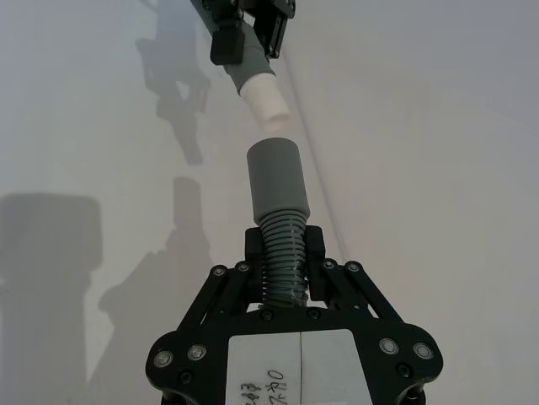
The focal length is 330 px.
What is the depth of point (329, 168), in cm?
48.8
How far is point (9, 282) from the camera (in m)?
0.183
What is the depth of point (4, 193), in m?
0.197
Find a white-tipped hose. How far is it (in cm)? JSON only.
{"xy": [261, 93], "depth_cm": 18.7}
